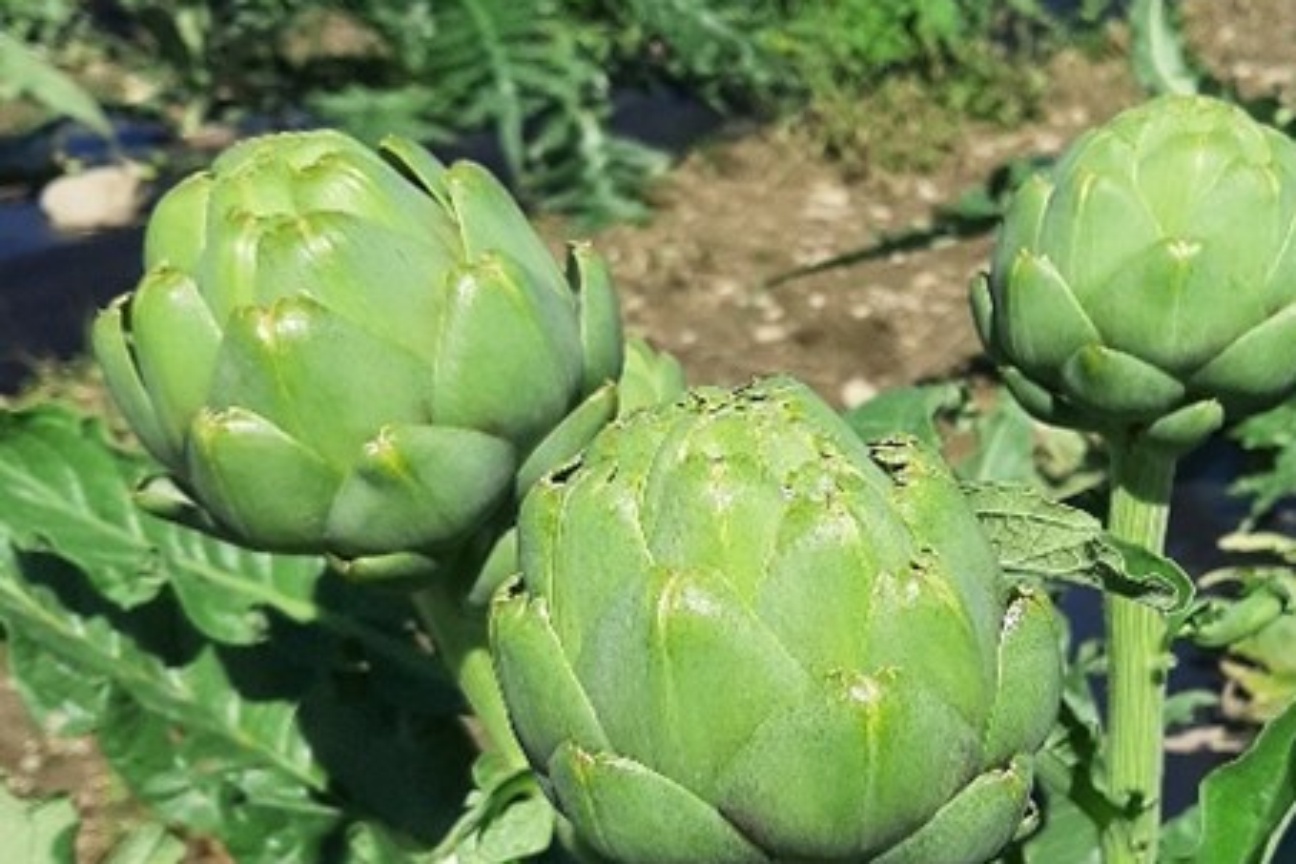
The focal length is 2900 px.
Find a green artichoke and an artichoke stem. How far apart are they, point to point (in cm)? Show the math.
Green artichoke: pixel (773, 653), depth ≈ 47.6 cm
Artichoke stem: pixel (1137, 682), depth ≈ 64.6 cm
Difference in the image plane ≈ 8.5 cm
Depth difference = 64.6 − 47.6 = 17.0 cm
Straight-line distance = √(difference in the image plane² + depth difference²) = √(8.5² + 17.0²) = 19.0 cm
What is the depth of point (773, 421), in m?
0.483
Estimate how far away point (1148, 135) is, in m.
0.619
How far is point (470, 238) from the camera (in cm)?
57.9
